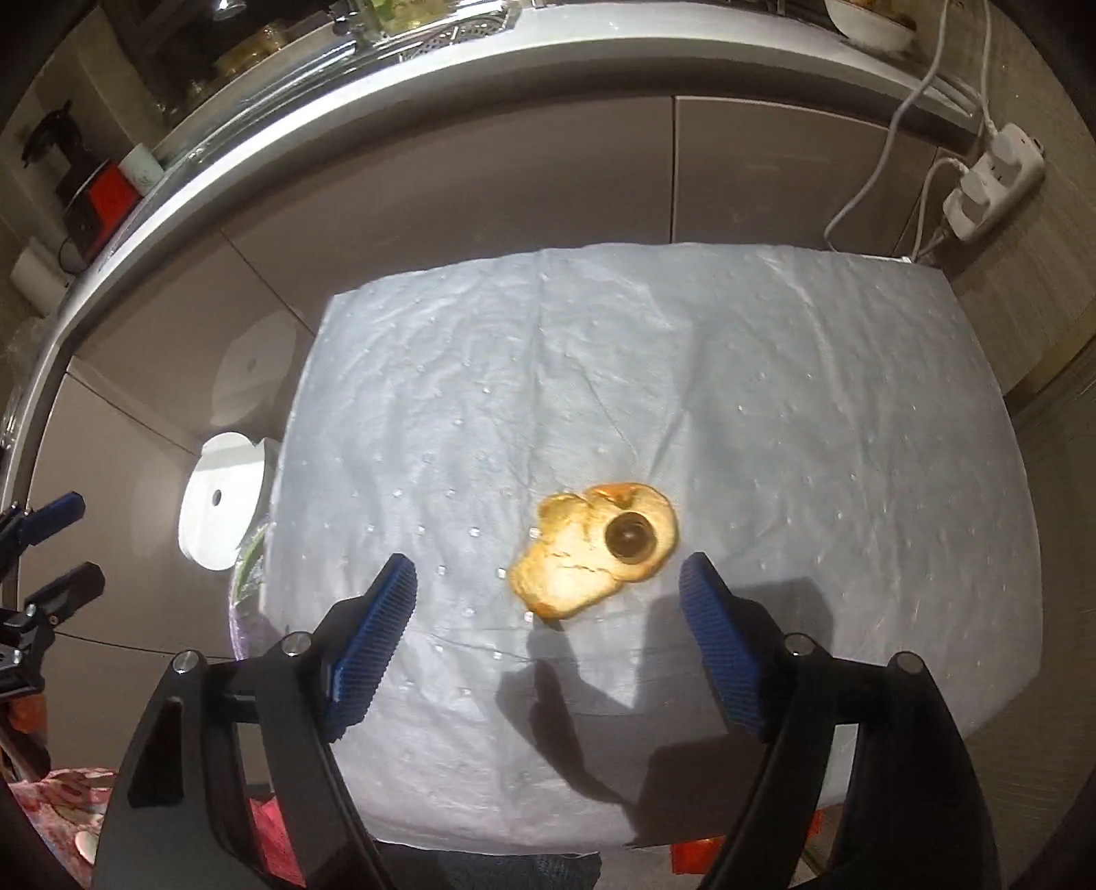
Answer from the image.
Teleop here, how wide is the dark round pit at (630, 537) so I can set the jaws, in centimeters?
2.4 cm
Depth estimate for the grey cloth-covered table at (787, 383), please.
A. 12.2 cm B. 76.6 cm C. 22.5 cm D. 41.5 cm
C
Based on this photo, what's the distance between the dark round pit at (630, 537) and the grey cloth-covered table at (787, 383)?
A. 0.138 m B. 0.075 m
A
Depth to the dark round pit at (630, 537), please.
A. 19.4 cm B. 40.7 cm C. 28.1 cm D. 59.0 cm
A
